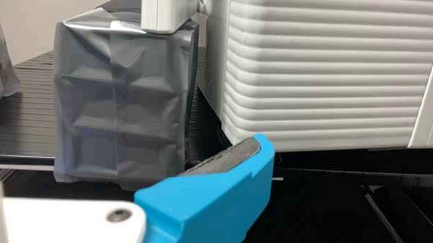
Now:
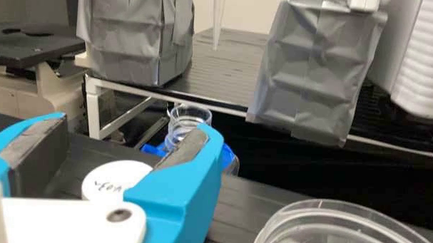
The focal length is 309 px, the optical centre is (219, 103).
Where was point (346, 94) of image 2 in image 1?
[168, 133]
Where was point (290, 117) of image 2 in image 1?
[111, 170]
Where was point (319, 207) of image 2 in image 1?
out of view
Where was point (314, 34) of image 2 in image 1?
[109, 64]
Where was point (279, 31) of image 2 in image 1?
[63, 64]
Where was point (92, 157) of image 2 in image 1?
out of view
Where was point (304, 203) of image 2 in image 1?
out of view
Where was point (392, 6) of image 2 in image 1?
[214, 20]
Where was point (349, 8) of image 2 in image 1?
[143, 30]
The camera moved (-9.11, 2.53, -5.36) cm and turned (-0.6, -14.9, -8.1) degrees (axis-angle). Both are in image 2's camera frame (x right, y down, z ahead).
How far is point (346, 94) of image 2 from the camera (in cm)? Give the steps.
Same point in image 1: (168, 133)
Lens distortion: small
Corrected for the turn = (168, 133) rotated by (0.6, 14.9, 8.1) degrees = (245, 128)
Parallax in x = 245 - 346 = -101 px
Pixels from centre = 245 - 219 = 26 px
Depth = (focal length * move right - pixels from centre * move ahead) / parallax = (309 * (-9.11) - 26 * (-5.36)) / (-101) = (-2814.99 - (-139.36)) / (-101) = -2675.63 / (-101) = 26.5 cm
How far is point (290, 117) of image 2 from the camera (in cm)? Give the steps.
Same point in image 1: (111, 170)
Lens distortion: small
Corrected for the turn = (111, 170) rotated by (0.6, 14.9, 8.1) degrees = (188, 153)
Parallax in x = 188 - 290 = -102 px
Pixels from centre = 188 - 219 = -31 px
Depth = (focal length * move right - pixels from centre * move ahead) / parallax = (309 * (-9.11) - (-31) * (-5.36)) / (-102) = (-2814.99 - 166.16) / (-102) = -2981.15 / (-102) = 29.2 cm
